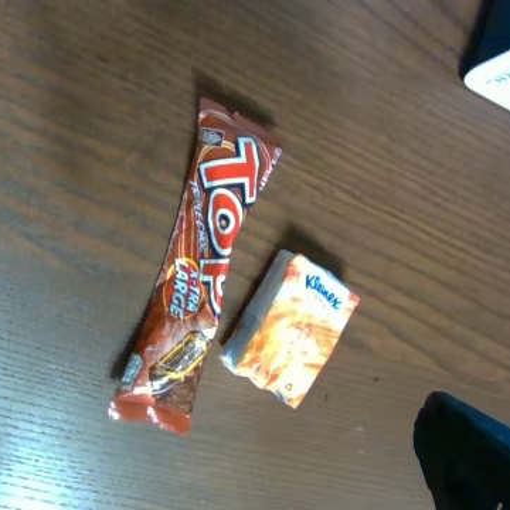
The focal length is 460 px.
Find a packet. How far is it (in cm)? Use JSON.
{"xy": [237, 153], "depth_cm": 22.3}
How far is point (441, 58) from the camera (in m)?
0.290
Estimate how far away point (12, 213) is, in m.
0.230
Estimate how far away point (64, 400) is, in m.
0.251
